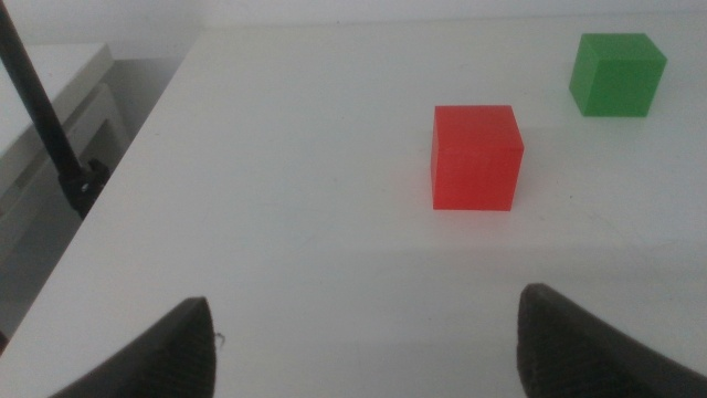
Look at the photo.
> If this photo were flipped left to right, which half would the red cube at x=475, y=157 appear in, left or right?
left
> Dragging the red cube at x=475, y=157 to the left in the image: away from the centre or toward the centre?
toward the centre
